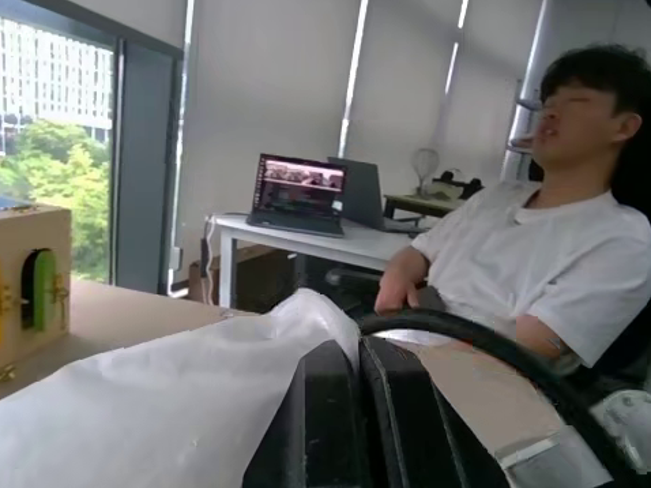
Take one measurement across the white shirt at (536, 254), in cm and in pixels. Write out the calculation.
Physical size ≈ 39.7 cm
Edge pixels: (442, 219), (649, 298)
Apparent size = √((649 − 442)² + (298 − 219)²) = 222 px
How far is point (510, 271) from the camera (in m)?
0.934
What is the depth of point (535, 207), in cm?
94.8
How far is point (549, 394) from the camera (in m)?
0.115
